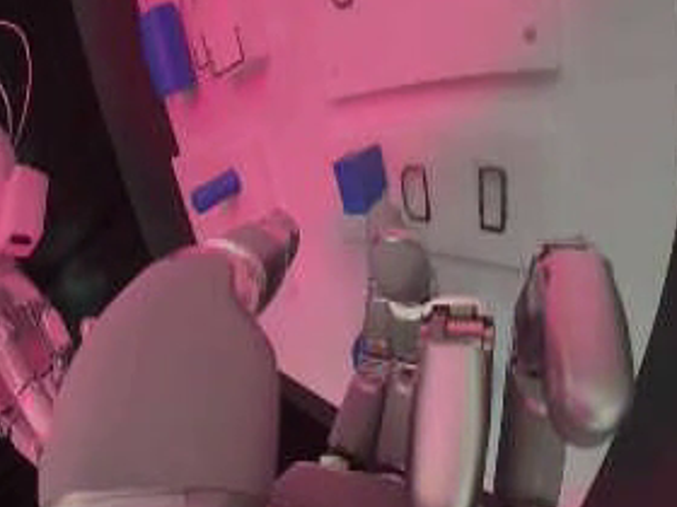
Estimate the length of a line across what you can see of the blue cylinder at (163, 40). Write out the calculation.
Real span ≈ 6.2 cm
Opposite edges: (156, 7), (176, 94)
Span in pixels = √((176 − 156)² + (94 − 7)²) = 89 px
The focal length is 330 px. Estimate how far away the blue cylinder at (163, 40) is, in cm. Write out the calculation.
Depth = focal length × real span / span in pixels = 330 × 6.2 / 89 = 23.0 cm
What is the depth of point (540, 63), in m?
0.091
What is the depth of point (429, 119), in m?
0.134
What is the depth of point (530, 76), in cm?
9.6
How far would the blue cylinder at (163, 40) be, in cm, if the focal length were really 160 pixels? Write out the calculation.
Depth = focal length × real span / span in pixels = 160 × 6.2 / 89 = 11.1 cm
